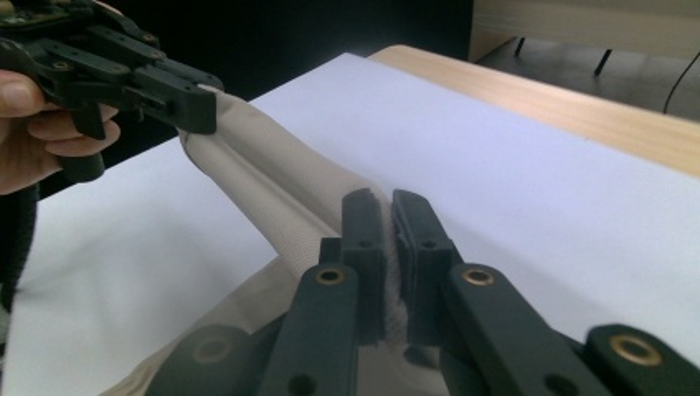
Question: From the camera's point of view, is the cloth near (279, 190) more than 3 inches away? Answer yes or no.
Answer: yes

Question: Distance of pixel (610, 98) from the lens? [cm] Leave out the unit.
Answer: 141.3

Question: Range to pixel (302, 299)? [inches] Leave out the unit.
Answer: 2.4

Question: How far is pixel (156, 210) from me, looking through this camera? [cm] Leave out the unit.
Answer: 38.6

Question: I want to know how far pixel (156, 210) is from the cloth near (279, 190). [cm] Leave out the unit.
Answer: 29.3

